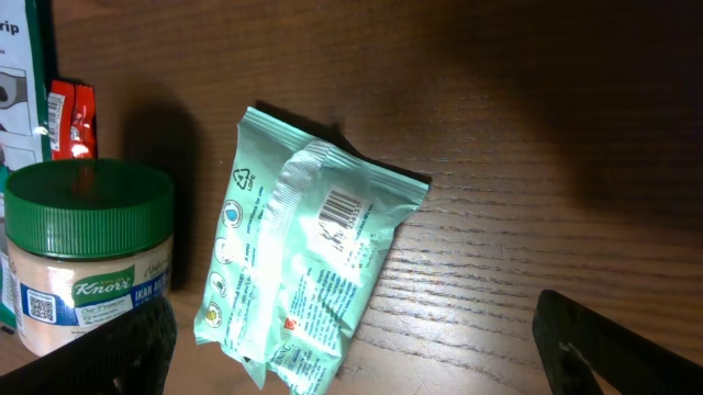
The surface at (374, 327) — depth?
16.9 cm

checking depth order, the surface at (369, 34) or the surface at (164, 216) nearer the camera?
The surface at (369, 34)

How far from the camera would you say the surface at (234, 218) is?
15.7 cm

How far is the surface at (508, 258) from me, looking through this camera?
13.7 cm

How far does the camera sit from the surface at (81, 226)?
14.5 cm

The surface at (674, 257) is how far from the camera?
11.7 cm

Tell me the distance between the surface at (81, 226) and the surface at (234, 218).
6.0 cm

